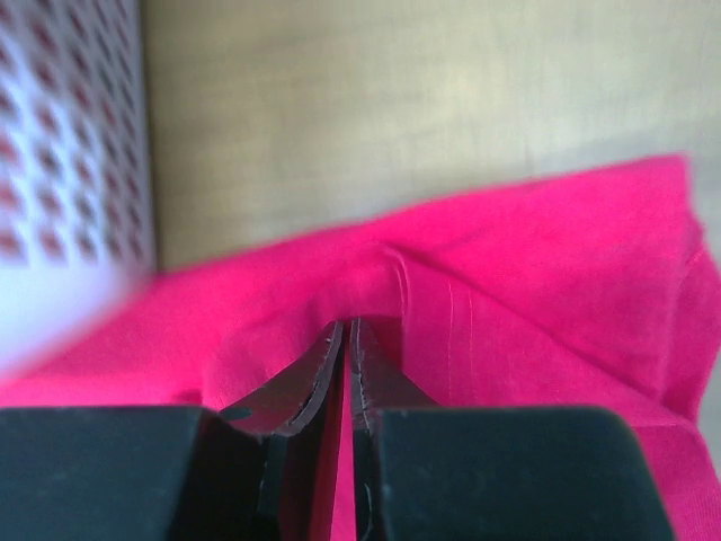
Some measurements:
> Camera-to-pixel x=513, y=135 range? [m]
approx. 0.145 m
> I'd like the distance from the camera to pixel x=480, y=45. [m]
approx. 0.146 m
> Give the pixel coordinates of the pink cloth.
x=473, y=327
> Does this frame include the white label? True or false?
false
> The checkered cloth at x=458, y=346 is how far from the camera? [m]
The camera can't see the checkered cloth from here.
